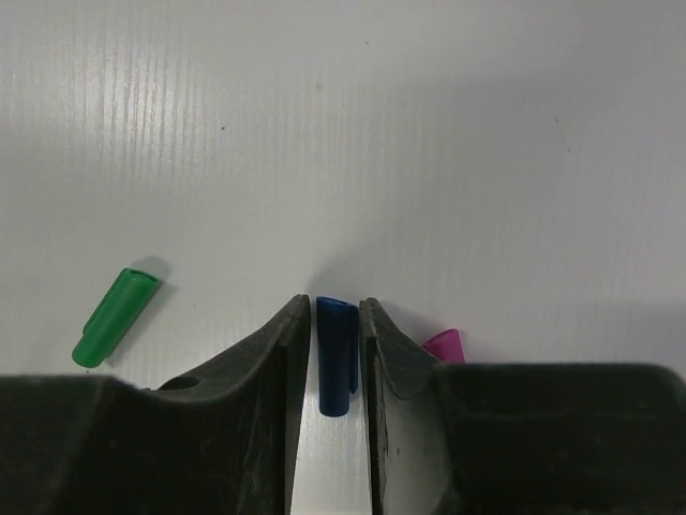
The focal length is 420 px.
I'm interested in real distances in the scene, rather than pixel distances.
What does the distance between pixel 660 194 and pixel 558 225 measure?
35 millimetres

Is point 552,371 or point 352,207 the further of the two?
point 352,207

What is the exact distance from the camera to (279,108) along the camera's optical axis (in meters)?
0.150

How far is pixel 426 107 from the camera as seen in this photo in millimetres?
145

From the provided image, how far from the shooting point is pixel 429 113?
145 millimetres

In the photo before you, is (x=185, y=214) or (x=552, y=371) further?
(x=185, y=214)

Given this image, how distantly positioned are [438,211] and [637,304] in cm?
7.5

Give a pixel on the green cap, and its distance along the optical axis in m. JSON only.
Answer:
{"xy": [115, 317], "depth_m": 0.152}

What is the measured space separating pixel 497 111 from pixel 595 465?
0.440 ft

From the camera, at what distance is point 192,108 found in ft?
0.501

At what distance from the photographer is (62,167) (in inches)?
6.24

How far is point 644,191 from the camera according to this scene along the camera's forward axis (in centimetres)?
14.0

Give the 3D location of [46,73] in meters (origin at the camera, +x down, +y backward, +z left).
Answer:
(-0.068, -0.157, 0.115)

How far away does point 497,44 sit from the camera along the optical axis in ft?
0.465

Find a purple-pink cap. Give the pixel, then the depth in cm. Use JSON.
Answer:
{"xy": [445, 346], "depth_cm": 14.1}

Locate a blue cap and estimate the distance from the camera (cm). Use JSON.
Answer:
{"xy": [337, 354], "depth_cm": 14.6}

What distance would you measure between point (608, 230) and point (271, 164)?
11.9 cm

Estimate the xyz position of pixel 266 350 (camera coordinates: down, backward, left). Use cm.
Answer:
(2.2, -9.5, 1.9)

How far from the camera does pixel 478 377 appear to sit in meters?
0.034
